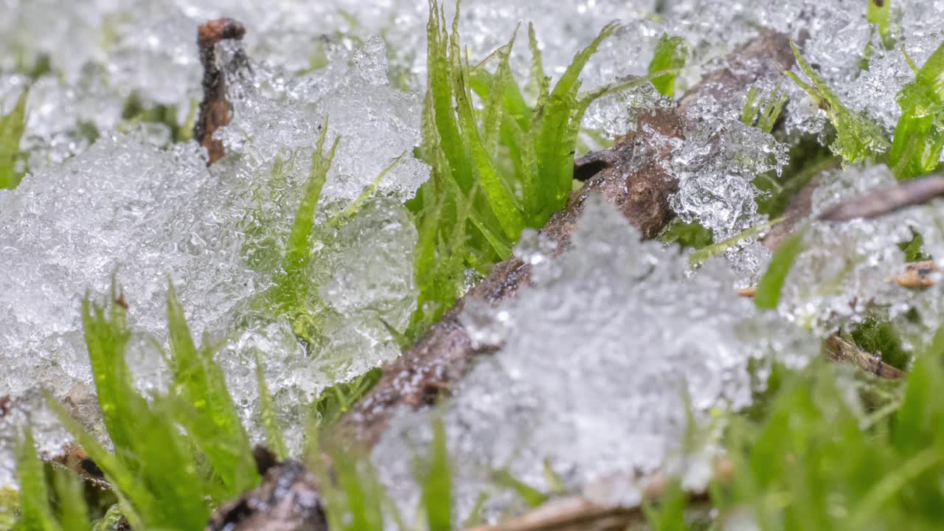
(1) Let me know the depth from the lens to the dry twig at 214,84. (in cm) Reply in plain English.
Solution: It's about 7.0 centimetres away.
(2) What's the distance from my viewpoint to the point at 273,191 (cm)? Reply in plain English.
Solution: 5.8 centimetres from the camera.
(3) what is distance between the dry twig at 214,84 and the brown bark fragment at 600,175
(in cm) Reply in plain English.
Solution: Just about 2.5 centimetres.
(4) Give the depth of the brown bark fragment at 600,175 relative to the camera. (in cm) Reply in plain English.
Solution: Somewhere near 5.8 centimetres.
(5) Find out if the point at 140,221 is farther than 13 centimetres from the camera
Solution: no
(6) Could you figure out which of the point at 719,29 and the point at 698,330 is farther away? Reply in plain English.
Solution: The more distant is the point at 719,29.
